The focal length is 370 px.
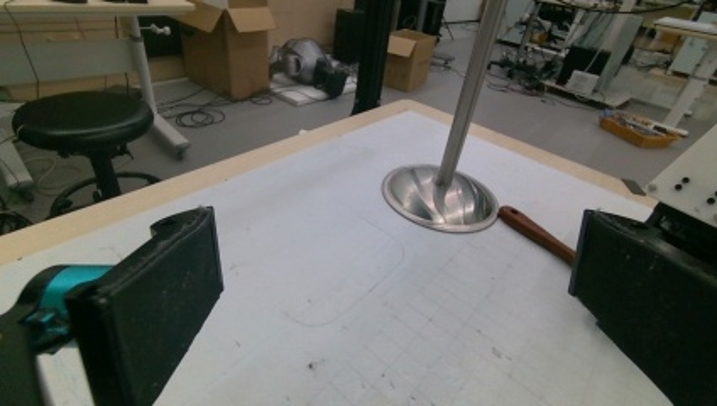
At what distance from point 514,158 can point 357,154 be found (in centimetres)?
25.9

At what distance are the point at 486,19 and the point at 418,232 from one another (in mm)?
224

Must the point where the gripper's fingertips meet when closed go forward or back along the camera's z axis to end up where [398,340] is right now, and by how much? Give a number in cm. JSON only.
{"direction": "forward", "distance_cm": 17.7}

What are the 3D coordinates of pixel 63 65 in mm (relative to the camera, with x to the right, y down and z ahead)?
(-1246, -581, 1535)

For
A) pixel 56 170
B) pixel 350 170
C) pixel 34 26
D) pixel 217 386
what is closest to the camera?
pixel 217 386

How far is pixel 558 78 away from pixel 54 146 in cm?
356.8

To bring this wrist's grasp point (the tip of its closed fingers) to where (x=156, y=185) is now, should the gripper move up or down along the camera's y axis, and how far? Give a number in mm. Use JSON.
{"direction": "up", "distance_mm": 28}

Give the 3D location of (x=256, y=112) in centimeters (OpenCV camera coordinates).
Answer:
(-61.1, -53.8, 218.1)

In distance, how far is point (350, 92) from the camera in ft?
8.692

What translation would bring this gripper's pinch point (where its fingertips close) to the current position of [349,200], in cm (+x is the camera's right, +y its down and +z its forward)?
(-2.1, -1.0, 32.6)

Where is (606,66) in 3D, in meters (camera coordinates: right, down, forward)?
(2.044, -1.126, 3.010)

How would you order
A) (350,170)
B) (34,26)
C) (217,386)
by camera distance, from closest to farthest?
(217,386) → (350,170) → (34,26)

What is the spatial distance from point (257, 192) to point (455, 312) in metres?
0.257

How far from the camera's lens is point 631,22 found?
291.5 centimetres

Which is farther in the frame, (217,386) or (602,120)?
(602,120)

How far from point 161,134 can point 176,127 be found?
7.90 inches

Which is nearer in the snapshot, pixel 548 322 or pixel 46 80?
pixel 548 322

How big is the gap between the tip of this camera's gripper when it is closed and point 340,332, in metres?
0.203

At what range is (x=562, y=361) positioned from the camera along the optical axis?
0.293 m

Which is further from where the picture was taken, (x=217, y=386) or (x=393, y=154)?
(x=393, y=154)

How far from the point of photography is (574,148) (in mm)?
2295

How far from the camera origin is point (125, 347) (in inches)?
2.18

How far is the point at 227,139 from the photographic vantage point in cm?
186.9

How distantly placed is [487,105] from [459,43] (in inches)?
69.28

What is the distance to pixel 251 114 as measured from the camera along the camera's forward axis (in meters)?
2.158

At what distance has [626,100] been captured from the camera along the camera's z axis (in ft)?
10.328

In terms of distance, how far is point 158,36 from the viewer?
7.328ft
